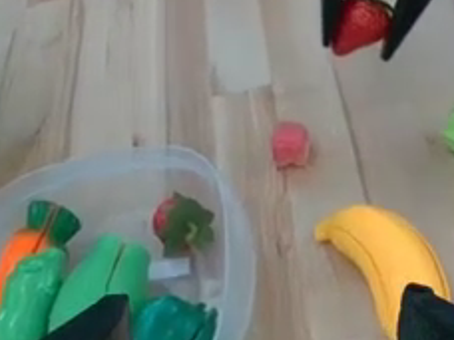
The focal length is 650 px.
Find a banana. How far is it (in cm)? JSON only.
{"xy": [367, 231], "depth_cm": 33.3}
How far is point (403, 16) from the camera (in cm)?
35.8
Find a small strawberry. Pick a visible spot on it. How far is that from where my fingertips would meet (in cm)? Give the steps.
Where the fingertips would meet: at (259, 320), depth ≈ 11.0 cm
Small strawberry: at (182, 217), depth ≈ 36.5 cm
Forward = object depth - fingertip depth = 36.5 - 11.0 = 25.5 cm
Right of the fingertips ≈ -2.0 cm
Down from the fingertips ≈ -1.3 cm
Distance = sqrt(forward^2 + right^2 + down^2) = sqrt(25.5^2 + (-2.0)^2 + (-1.3)^2) = 25.6 cm
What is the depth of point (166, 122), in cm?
46.7
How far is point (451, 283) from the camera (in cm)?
33.5
